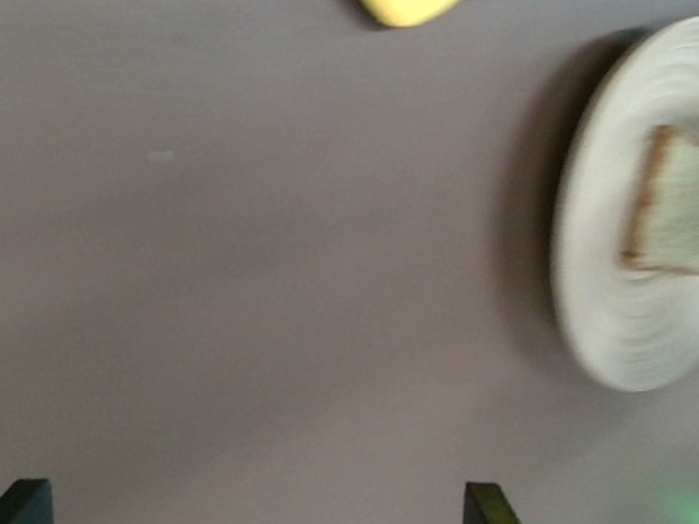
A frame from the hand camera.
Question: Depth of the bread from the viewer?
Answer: 63 centimeters

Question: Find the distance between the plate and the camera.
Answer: 61 centimeters

